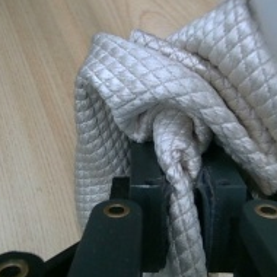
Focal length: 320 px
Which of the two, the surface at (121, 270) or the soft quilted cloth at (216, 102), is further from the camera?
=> the soft quilted cloth at (216, 102)
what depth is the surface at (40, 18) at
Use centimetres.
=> around 19.6 cm
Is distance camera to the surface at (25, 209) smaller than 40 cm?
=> yes
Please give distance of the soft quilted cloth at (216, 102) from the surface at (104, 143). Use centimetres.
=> around 3.9 cm
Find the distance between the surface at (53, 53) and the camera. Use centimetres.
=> around 18.5 cm
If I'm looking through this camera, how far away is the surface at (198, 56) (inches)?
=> around 3.4 in
